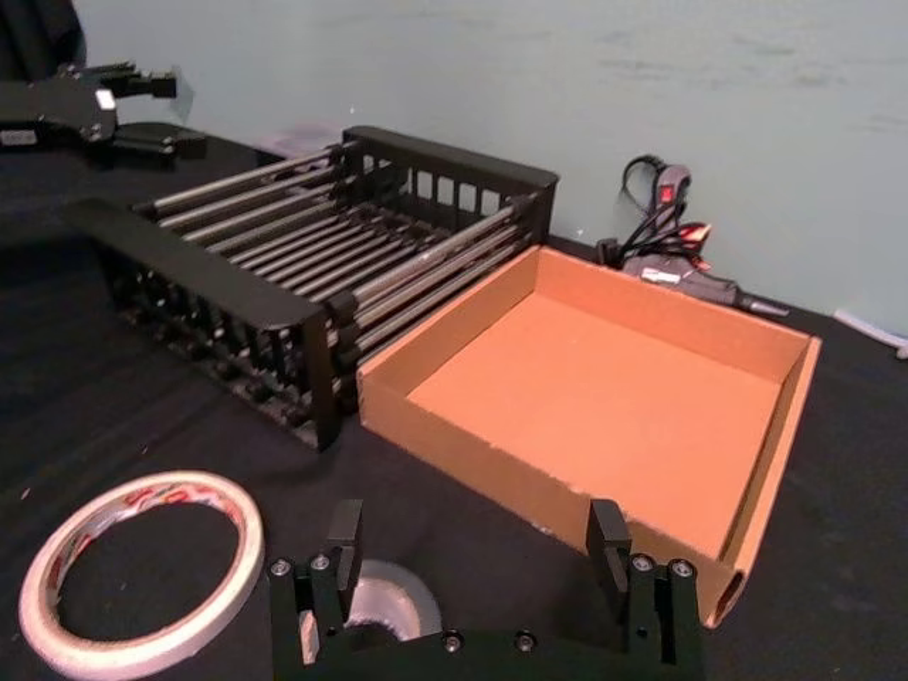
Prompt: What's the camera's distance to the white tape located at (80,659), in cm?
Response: Approximately 20.4cm

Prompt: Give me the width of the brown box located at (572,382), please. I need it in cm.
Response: Approximately 20.3cm

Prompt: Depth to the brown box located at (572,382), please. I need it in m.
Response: Approximately 0.360m

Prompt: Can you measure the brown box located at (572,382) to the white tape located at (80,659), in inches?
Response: Approximately 11.0in

